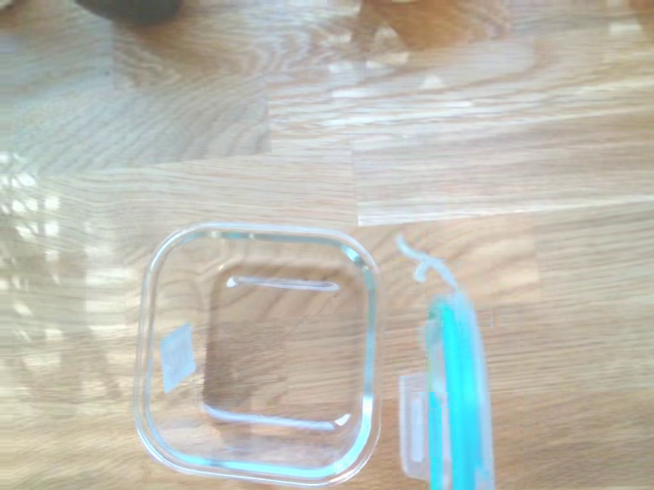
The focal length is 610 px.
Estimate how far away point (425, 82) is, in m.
0.366
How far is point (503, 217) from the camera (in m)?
0.352
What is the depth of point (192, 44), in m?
0.392
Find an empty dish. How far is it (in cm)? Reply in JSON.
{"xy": [258, 352], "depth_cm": 36.6}
